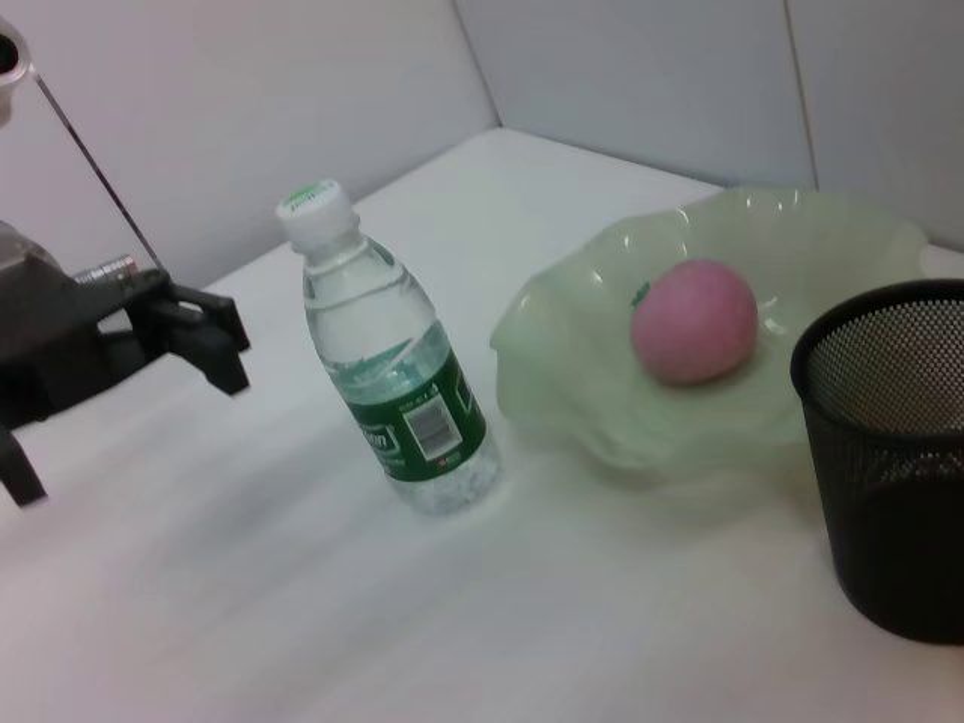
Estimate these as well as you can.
Give your best guess for how wide the bottle at <387, 378> is. (in metres) Round it. Just the number.

0.06

how long is the bottle at <387, 378>
(in metres) Round it. Just the number.

0.18

Give me the depth of the bottle at <387, 378>. (in metres) Round it. Just the number.

0.42

